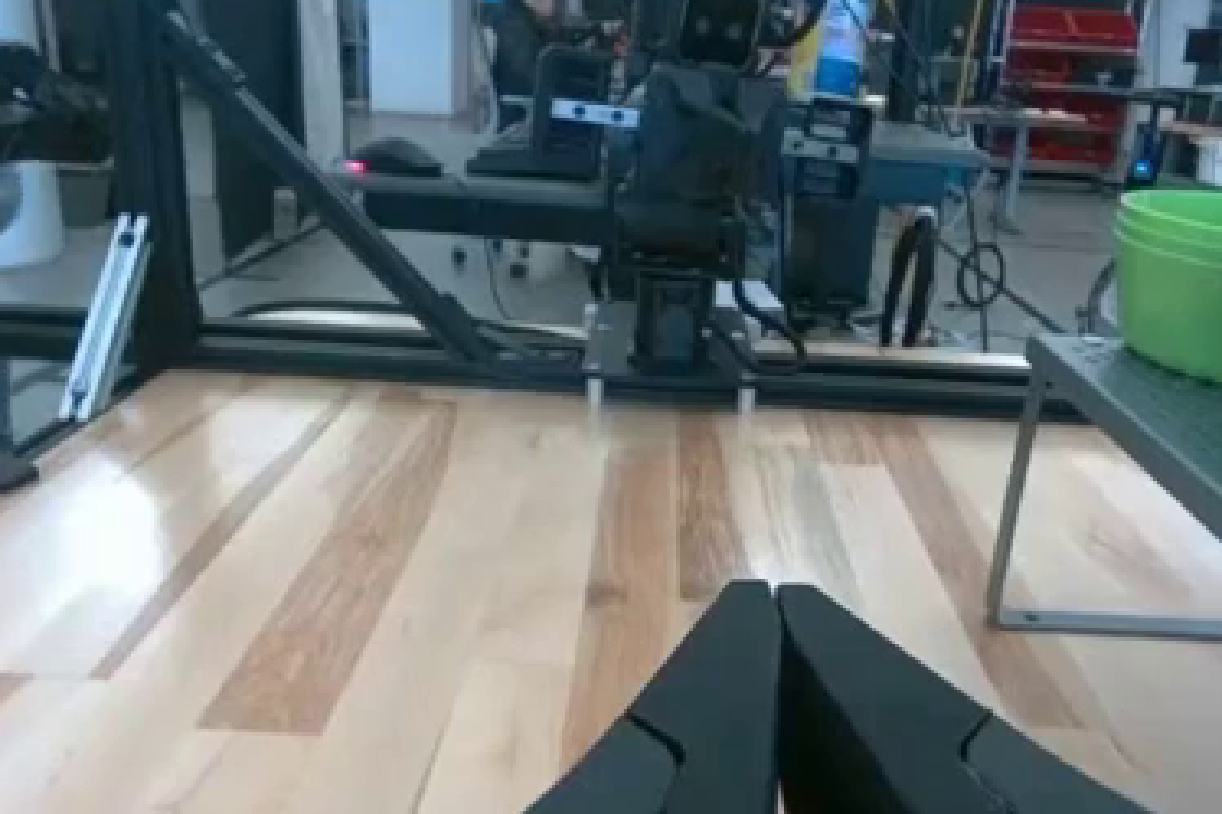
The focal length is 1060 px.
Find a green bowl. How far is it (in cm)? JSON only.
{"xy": [1200, 308], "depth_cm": 38.5}
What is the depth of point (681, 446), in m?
0.679
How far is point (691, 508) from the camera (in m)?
0.588
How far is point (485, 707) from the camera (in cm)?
40.6
